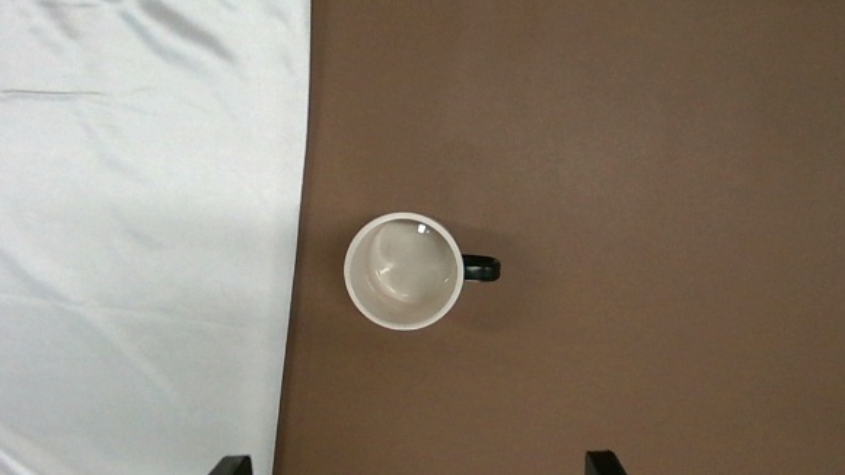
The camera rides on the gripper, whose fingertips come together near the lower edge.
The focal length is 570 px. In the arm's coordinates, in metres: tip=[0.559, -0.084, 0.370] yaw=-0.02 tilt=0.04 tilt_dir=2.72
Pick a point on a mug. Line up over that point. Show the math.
Mug: at (407, 268)
Where the gripper would land: (453, 294)
Offset right in the picture: about -0.045 m
Offset up in the picture: about 0.011 m
Picture right, in the arm's axes = (cos(yaw), sin(yaw)) = (cos(-0.02), sin(-0.02)) = (1.000, -0.020)
Picture up, in the arm's axes = (-sin(yaw), cos(yaw)) = (0.020, 1.000)
Move = offset right * picture right + offset up * picture up = -0.045 * (1.000, -0.020) + 0.011 * (0.020, 1.000) = (-0.045, 0.012) m
Goal = tip + move = (0.559, -0.084) + (-0.045, 0.012) = (0.514, -0.072) m
Distance to move = sqrt((-0.045)^2 + 0.012^2) = 0.047 m
Lined up to begin with (within 0.02 m)? 0.047 >= 0.02, so no
